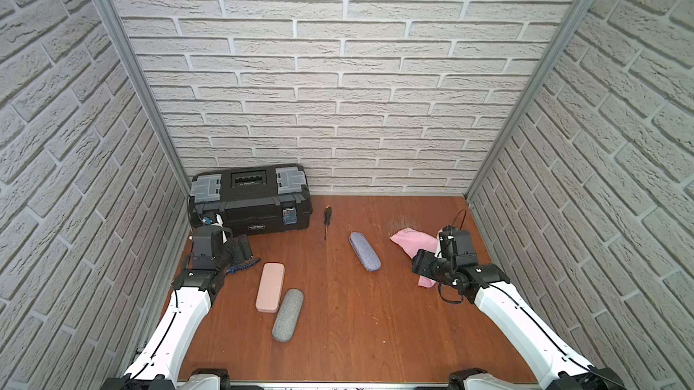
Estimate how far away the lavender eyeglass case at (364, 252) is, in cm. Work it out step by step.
Real size ≈ 16.3 cm
Endpoints: (352, 232), (377, 271)
Apparent size = sqrt((377 - 352)^2 + (271 - 232)^2) = 46 px
Focal length ≈ 290 px
Depth = focal length * real size / apparent size = 290 * 16.3 / 46 = 102.8 cm
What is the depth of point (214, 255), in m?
0.625
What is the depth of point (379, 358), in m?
0.832
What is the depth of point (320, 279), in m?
0.983
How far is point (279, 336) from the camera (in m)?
0.837
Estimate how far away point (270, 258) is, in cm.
103.1
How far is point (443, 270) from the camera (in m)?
0.685
